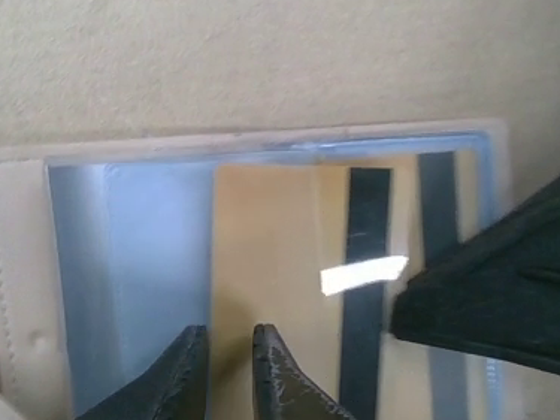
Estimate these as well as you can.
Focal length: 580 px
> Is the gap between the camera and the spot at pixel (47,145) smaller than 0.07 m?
No.
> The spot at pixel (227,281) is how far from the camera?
From the viewpoint of this photo, the spot at pixel (227,281) is 0.162 m away.
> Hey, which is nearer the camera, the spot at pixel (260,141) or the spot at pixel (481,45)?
Looking at the spot at pixel (260,141) and the spot at pixel (481,45), what sits nearer the lens is the spot at pixel (260,141).
